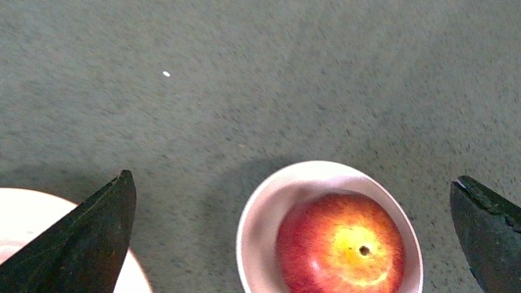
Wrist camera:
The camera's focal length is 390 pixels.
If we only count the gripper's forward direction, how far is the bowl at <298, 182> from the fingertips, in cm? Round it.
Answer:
14 centimeters
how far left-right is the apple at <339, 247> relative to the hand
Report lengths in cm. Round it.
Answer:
4 centimeters right
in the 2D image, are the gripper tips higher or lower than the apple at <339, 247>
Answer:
higher
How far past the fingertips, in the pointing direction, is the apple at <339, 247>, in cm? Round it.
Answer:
8 centimeters
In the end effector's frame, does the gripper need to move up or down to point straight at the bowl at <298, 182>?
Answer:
down
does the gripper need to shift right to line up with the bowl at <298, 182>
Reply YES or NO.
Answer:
YES
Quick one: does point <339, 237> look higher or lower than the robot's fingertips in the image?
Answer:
lower
